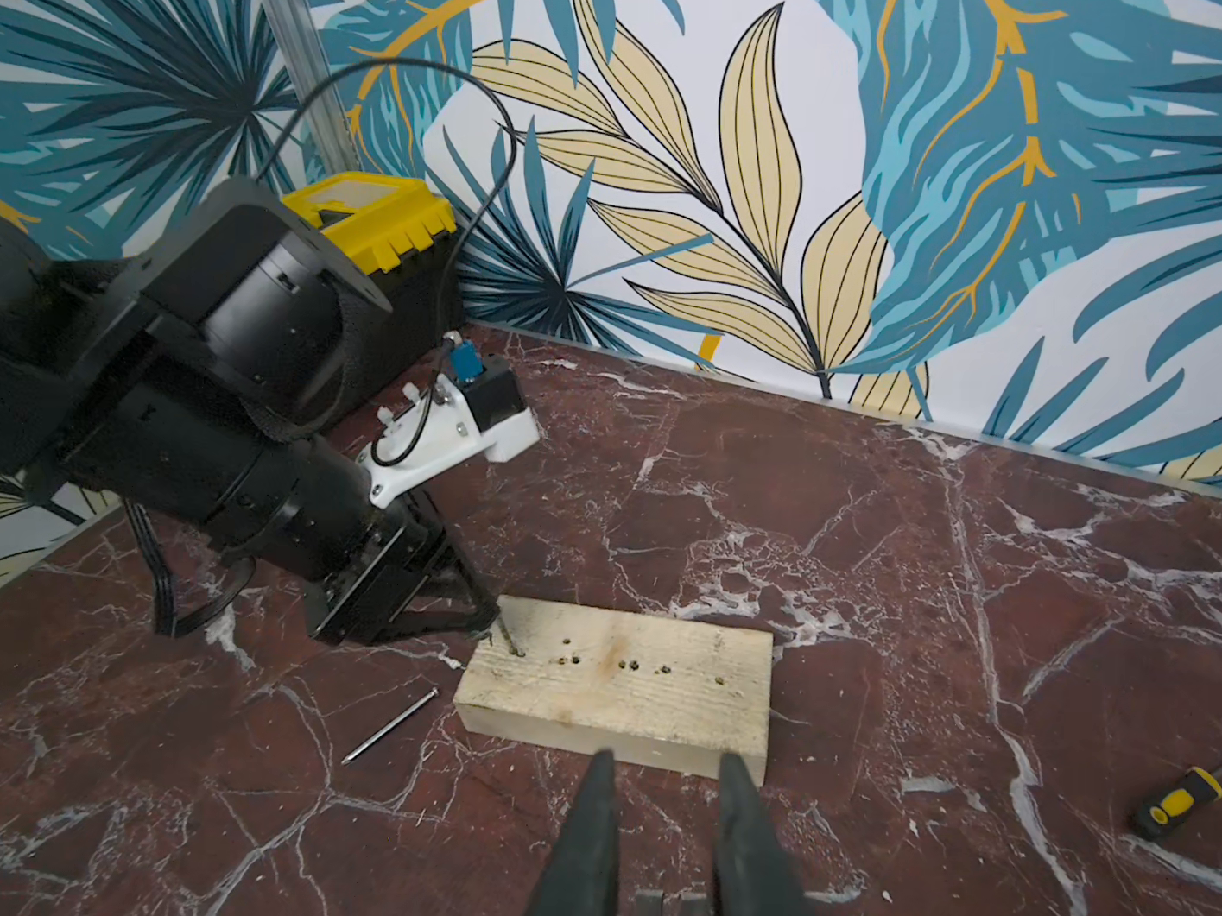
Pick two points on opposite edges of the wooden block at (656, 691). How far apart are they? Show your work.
True size ≈ 19.9 cm
Endpoints: (471, 661), (767, 709)
Size in pixels = sqrt((767 - 471)^2 + (709 - 661)^2) = 300 px
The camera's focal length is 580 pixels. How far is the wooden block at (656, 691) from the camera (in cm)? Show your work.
Depth = focal length * true size / size in pixels = 580 * 19.9 / 300 = 38.5 cm
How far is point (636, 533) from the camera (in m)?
0.525
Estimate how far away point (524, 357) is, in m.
0.749
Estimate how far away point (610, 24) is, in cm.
56.2
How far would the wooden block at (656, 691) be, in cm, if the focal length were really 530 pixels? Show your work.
Depth = focal length * true size / size in pixels = 530 * 19.9 / 300 = 35.2 cm
